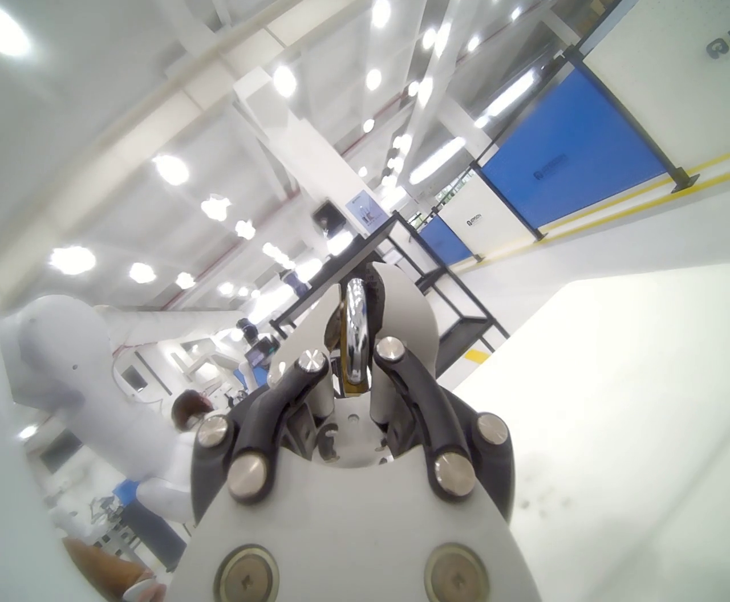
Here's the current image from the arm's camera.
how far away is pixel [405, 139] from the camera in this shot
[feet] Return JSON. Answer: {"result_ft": 15.0}
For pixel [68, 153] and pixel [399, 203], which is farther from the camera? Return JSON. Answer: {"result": "pixel [399, 203]"}
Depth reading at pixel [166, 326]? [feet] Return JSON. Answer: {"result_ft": 13.6}
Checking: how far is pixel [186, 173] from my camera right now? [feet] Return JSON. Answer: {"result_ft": 8.2}
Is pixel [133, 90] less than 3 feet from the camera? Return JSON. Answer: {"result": false}
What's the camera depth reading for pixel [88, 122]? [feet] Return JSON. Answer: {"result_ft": 5.6}
